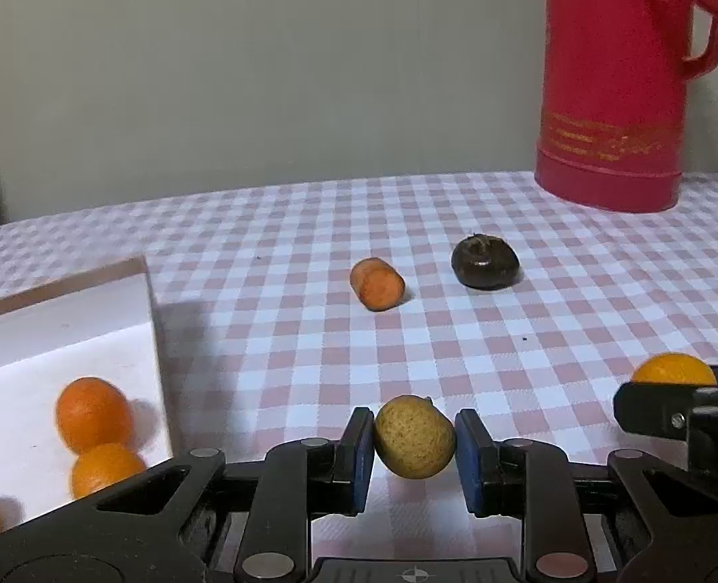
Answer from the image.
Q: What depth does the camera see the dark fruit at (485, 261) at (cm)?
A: 30.2 centimeters
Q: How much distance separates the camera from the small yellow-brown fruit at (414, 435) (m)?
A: 0.133 meters
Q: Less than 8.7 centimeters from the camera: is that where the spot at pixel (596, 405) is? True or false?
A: false
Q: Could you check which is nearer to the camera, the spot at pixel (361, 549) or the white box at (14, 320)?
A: the spot at pixel (361, 549)
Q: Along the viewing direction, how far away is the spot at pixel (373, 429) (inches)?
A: 5.4 inches
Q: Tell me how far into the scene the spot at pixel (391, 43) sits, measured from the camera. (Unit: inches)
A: 18.7 inches
